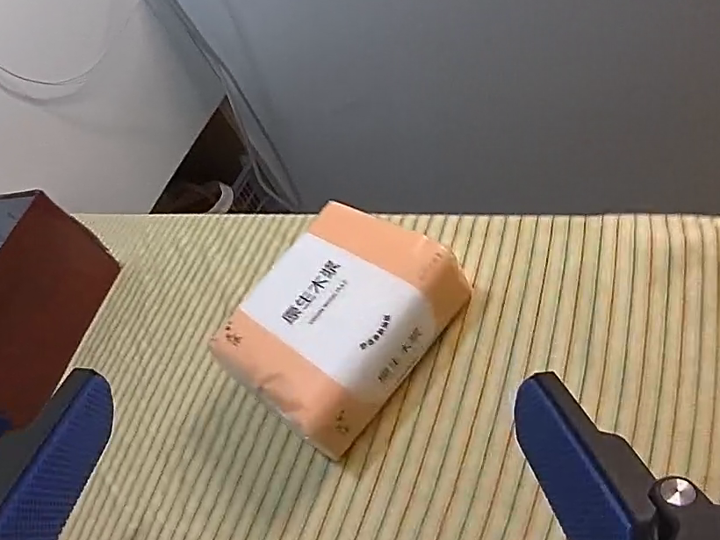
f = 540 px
Edge to edge, how wide is the white label in millimetres? Use a full sentence.
The estimated width of the white label is 54 mm.
